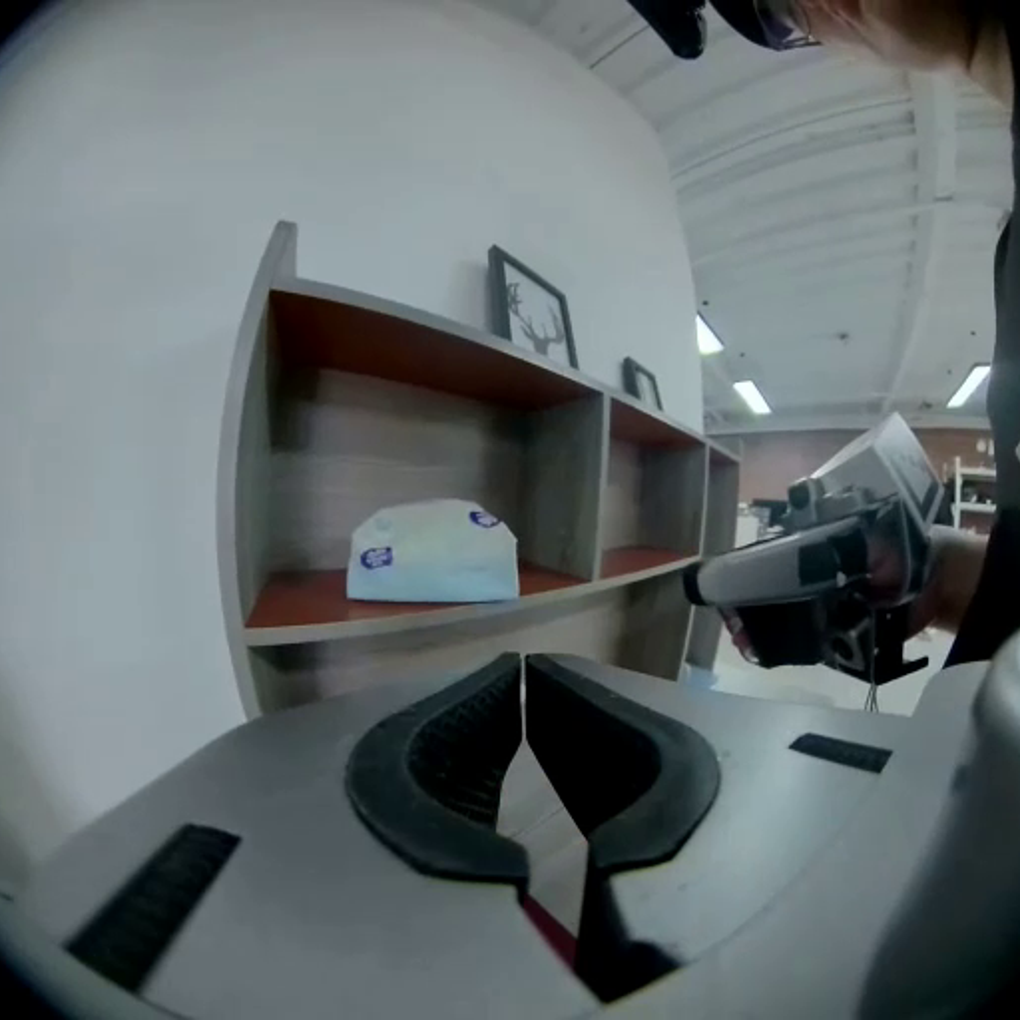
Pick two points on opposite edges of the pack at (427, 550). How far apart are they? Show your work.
Real span ≈ 12.9 cm
Endpoints: (349, 550), (516, 550)
Apparent span = 516 - 349 = 167 px
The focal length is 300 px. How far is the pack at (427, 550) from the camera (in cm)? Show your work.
Distance = focal length · real span / apparent span = 300 · 12.9 / 167 = 23.2 cm
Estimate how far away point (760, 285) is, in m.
1.61
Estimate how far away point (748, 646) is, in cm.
15.7
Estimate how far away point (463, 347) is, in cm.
22.2
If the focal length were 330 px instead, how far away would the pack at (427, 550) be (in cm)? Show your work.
Distance = focal length · real span / apparent span = 330 · 12.9 / 167 = 25.5 cm
